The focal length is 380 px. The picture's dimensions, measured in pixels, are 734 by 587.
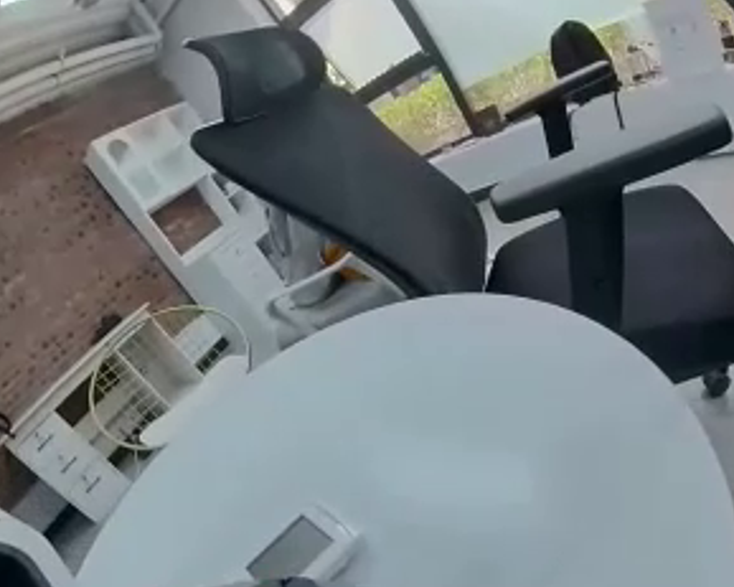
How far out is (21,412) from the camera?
182.7 cm

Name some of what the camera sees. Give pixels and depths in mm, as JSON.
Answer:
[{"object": "remote", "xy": [300, 547], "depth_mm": 173}]

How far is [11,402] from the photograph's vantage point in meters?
1.797

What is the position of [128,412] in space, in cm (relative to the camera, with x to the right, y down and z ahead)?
(-164.9, 77.6, 220.2)

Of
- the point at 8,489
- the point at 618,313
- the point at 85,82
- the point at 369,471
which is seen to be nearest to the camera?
the point at 369,471

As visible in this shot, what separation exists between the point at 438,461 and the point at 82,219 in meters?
3.303

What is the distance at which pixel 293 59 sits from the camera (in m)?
0.716

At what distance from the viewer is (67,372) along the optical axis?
6.428 ft

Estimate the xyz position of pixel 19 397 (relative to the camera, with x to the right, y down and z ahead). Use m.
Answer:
(-2.344, 0.592, 1.848)

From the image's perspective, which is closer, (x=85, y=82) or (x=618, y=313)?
(x=618, y=313)

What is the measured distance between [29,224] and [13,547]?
3.157 meters

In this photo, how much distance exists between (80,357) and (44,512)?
1150mm

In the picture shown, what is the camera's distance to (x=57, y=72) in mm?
2255

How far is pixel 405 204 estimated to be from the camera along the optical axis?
72.0 cm

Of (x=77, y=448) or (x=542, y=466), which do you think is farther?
(x=77, y=448)

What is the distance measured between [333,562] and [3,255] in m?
3.159

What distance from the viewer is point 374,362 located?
339mm

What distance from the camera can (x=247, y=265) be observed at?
9.520 ft
